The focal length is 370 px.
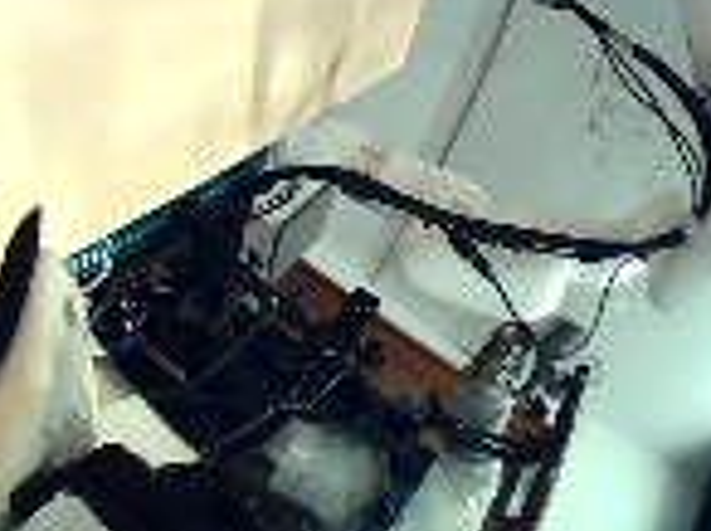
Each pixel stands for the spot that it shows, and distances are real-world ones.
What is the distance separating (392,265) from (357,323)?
1.42 meters

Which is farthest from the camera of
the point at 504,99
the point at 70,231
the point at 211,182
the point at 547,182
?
the point at 547,182

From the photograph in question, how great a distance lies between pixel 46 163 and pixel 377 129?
1348mm

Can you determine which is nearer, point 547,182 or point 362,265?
point 547,182

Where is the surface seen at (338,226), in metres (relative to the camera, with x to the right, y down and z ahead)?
(-0.079, -0.182, 1.814)

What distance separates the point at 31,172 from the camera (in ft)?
0.55

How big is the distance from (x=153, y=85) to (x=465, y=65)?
1.16 m

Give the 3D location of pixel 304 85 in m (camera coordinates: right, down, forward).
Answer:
(-0.055, -0.214, 0.412)

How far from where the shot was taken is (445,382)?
182.0 centimetres

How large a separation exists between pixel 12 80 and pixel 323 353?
349mm

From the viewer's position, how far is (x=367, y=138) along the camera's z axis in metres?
0.52

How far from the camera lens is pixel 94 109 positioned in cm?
17.9

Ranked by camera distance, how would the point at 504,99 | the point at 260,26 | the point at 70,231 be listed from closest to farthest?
1. the point at 70,231
2. the point at 260,26
3. the point at 504,99

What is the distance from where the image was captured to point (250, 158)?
1.622ft

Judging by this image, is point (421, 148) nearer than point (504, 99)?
No

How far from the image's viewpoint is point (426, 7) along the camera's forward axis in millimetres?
1021

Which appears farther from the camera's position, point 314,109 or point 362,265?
point 362,265

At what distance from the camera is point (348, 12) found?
39.3 centimetres

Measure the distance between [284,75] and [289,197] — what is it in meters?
0.31

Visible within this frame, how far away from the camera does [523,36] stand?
0.98 meters

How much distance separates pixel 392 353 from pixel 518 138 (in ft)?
3.55

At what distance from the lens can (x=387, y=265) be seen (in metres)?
1.84

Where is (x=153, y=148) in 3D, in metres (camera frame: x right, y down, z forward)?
(-0.158, -0.085, 0.253)
